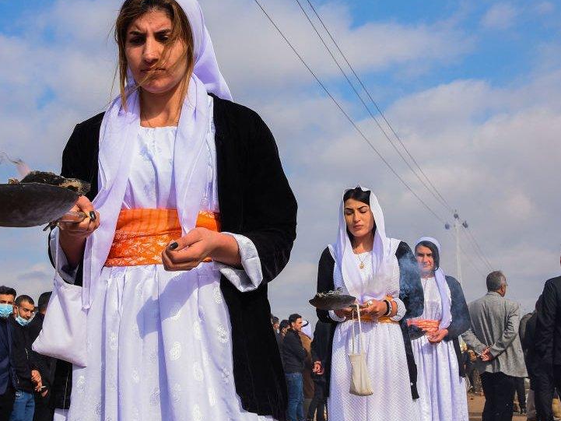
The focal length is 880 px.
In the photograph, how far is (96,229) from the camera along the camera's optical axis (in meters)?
2.43

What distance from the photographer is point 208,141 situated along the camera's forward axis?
102 inches

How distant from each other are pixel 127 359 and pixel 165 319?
0.47 feet

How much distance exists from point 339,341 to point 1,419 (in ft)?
18.4

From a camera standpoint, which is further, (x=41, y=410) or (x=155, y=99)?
(x=41, y=410)

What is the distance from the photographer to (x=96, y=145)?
269 centimetres

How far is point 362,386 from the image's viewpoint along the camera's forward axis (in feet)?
22.7

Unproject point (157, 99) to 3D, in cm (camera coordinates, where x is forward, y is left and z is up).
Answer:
(269, 38, 34)

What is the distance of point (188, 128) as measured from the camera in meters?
2.57

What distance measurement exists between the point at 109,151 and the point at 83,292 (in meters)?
0.42

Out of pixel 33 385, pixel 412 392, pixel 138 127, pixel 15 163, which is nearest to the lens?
pixel 15 163

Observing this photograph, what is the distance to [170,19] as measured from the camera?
2.56m

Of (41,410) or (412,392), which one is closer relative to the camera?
(412,392)

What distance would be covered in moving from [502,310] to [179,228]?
10529 mm

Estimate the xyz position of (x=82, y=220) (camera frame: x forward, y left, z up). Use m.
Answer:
(2.29, 0.52, -0.03)

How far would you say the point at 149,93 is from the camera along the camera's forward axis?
270cm

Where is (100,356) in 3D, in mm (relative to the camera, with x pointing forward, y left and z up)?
(2406, 493, -401)

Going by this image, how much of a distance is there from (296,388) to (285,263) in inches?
624

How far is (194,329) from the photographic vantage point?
238cm

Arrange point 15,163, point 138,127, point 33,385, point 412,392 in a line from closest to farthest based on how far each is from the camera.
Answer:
1. point 15,163
2. point 138,127
3. point 412,392
4. point 33,385

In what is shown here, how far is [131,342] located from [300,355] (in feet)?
51.7

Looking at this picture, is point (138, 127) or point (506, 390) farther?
point (506, 390)

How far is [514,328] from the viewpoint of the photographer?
39.4 ft
